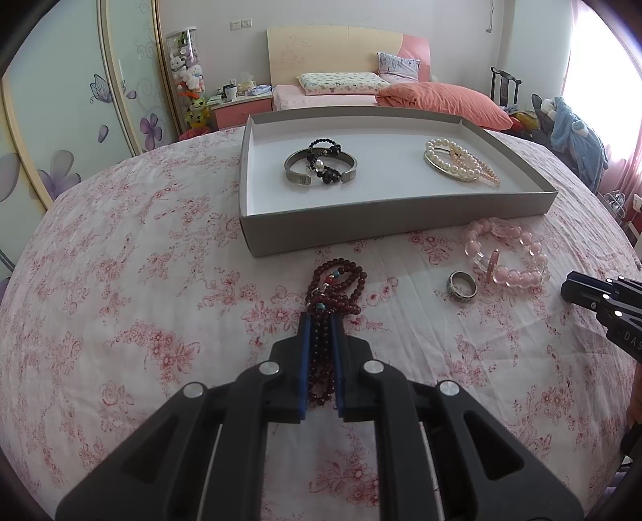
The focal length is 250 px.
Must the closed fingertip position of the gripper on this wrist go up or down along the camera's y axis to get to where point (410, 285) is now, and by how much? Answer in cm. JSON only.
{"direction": "up", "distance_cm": 2.0}

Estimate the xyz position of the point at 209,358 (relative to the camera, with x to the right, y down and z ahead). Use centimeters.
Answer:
(-5.9, 5.2, 11.4)

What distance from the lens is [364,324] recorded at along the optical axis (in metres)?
0.128

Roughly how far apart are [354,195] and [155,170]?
0.256 metres

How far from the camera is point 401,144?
0.265 metres

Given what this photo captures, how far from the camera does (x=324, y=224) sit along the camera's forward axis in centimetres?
14.6

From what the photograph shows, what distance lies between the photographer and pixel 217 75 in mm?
1468

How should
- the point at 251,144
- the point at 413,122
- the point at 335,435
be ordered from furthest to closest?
the point at 413,122, the point at 251,144, the point at 335,435

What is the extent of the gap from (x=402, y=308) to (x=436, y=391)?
0.073 m

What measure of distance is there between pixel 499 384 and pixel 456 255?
9.5 centimetres

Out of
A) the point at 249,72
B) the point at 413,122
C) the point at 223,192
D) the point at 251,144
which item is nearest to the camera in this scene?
the point at 223,192

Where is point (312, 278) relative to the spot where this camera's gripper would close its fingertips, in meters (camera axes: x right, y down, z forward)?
(-0.004, -0.025, 0.017)

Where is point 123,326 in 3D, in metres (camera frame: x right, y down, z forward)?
(-0.131, 0.043, 0.122)

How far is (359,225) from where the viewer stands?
15.2cm

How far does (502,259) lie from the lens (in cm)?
15.5

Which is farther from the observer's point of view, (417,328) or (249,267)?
(249,267)

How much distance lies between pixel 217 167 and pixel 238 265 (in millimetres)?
149

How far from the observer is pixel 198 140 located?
304mm

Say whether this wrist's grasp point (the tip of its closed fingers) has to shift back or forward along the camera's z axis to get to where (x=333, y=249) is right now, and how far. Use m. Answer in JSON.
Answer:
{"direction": "forward", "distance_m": 0.031}

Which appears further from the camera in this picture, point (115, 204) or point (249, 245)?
point (115, 204)

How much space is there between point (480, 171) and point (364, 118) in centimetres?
16.3

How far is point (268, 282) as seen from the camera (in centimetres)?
14.6

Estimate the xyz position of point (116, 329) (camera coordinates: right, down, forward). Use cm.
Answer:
(-13.7, 4.6, 11.9)

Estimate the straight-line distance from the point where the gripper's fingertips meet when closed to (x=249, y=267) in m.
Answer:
0.059

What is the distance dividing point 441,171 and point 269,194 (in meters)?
0.176

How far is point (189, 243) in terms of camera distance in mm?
167

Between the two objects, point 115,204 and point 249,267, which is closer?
point 249,267
